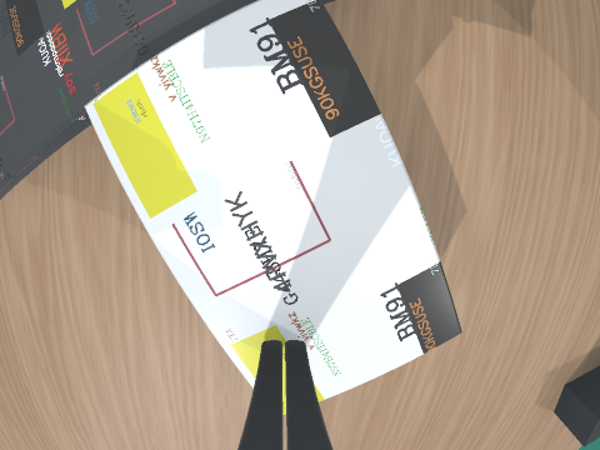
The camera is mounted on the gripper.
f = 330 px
Operator: Is the box at (279, 195) further back in the scene than the block at (598, 401)? Format: JSON
Robot: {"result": false}
Operator: Distance of the point at (68, 213) from the lens? Answer in centimetres. Format: JSON
Robot: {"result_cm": 11.0}
Operator: Along the viewing direction, how far away is the point at (441, 103)? Answer in centimetres. Format: JSON
Robot: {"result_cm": 10.8}
Operator: Can you tell how far the point at (483, 138) is from the camera? Answer in centimetres. Format: JSON
Robot: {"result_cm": 11.2}
Operator: From the camera's point of view, is the point at (505, 69) or the point at (491, 448) farther away? Format: JSON
Robot: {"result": "point at (491, 448)"}
Operator: What's the straight distance from the block at (598, 401) over to the box at (279, 195)? Answer in centimetres. Format: JSON
Robot: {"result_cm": 22.5}
